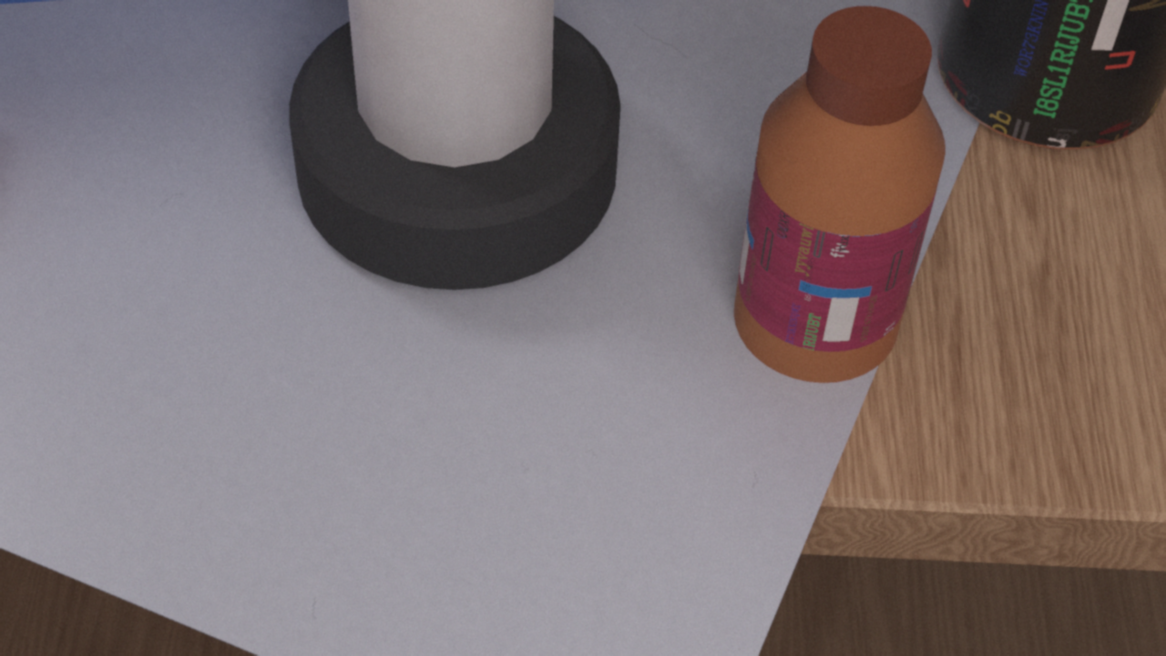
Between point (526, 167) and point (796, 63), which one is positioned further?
point (796, 63)

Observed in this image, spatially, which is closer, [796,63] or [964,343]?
[964,343]

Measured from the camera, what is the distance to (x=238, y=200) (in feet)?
1.870

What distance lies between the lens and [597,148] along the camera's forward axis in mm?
542

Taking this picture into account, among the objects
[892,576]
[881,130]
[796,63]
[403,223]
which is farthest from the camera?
[892,576]

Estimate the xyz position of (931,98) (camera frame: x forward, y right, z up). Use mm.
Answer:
(607, 114, 75)

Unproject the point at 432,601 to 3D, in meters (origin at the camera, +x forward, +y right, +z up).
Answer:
(0.486, -0.040, -0.072)

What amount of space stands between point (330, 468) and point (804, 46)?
22.5 centimetres

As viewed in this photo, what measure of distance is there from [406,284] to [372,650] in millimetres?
122

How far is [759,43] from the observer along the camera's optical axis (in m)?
0.620

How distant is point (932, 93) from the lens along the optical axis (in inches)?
23.95

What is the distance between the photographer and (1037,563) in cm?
53.0

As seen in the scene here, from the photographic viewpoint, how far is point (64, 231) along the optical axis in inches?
22.06

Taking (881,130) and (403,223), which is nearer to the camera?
(881,130)

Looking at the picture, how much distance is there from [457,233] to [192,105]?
0.122 meters

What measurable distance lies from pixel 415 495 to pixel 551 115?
0.401ft

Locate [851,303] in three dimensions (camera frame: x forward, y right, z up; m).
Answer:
(0.505, 0.073, 0.007)

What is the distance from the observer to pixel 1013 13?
557mm

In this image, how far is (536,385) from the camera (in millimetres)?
530

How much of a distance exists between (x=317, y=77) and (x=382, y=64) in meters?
0.049

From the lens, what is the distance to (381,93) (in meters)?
0.522

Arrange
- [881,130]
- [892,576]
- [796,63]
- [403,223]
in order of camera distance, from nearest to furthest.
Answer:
[881,130]
[403,223]
[796,63]
[892,576]

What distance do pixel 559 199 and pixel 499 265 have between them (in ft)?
0.088
